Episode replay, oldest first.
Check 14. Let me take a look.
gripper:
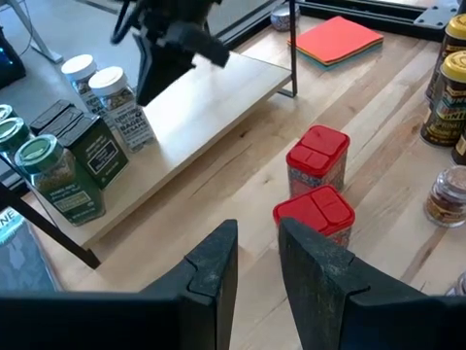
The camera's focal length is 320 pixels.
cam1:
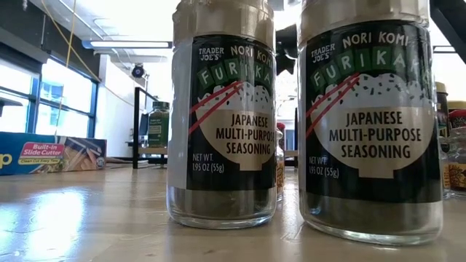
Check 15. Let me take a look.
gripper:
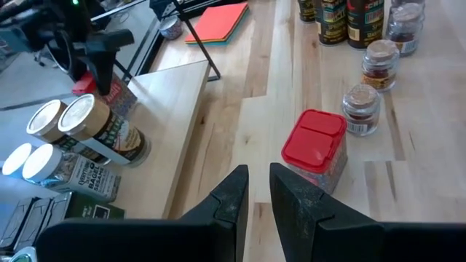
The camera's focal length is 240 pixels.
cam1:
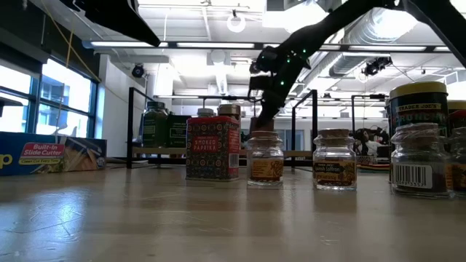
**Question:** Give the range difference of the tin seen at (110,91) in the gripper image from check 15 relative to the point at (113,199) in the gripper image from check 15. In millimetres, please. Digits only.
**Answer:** 61

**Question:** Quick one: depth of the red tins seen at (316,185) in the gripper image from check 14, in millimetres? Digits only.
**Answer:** 332

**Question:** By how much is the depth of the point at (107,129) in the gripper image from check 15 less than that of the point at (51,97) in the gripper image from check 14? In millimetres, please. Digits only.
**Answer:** 2137

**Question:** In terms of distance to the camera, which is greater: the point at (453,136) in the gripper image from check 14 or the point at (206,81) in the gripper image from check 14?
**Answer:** point at (206,81) in the gripper image from check 14

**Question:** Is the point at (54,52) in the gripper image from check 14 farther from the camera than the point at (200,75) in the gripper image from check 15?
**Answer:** Yes.

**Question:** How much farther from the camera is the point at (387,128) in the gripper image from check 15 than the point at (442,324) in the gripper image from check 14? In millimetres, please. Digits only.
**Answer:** 255

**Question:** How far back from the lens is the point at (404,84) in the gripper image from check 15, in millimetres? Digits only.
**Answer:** 313

